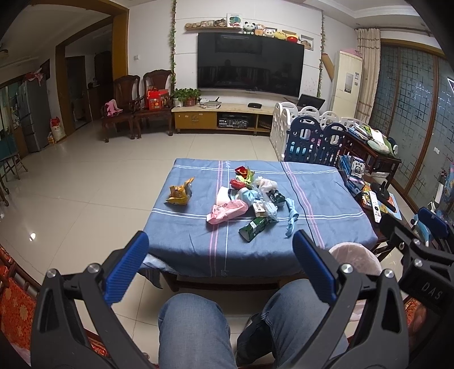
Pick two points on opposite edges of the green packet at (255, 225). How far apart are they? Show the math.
Actual size ≈ 9.9 cm
Endpoints: (242, 237), (266, 217)
Apparent size = √((266 - 242)² + (237 - 217)²) = 31 px
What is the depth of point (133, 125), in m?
2.472
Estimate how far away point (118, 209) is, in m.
1.252
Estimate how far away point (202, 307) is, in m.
0.290
